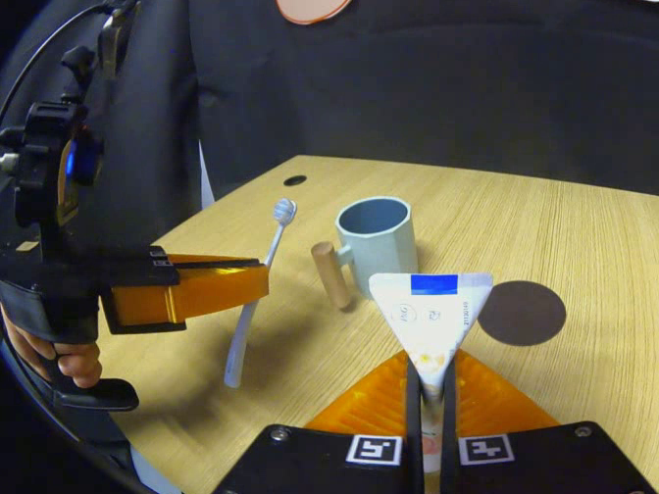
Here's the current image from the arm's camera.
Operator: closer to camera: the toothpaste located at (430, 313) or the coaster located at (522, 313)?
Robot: toothpaste
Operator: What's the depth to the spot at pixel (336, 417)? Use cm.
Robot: 9.6
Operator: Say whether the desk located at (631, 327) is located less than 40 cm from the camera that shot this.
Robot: yep
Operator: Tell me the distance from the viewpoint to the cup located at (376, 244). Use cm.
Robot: 29.4
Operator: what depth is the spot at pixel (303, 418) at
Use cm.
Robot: 26.7
